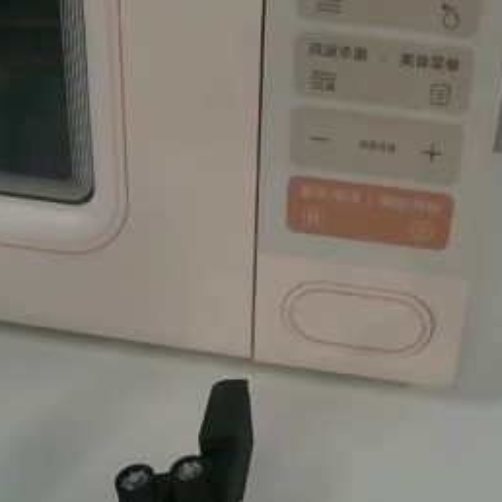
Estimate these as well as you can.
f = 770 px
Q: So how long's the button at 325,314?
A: Roughly 58 millimeters.
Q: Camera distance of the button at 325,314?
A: Roughly 294 millimeters.
